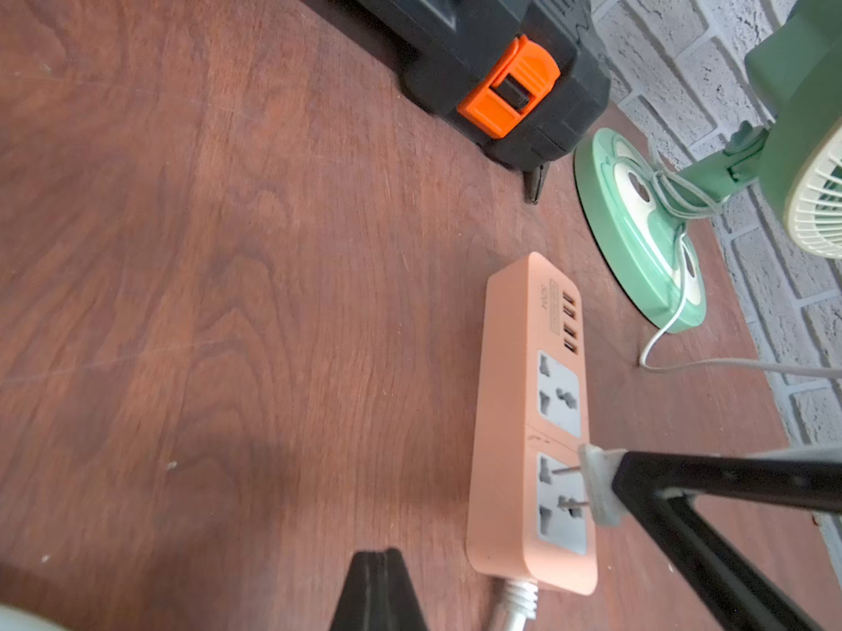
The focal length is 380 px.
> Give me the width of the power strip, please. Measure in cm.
5.4 cm.
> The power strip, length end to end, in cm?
14.3 cm.
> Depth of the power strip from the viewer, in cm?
14.5 cm.
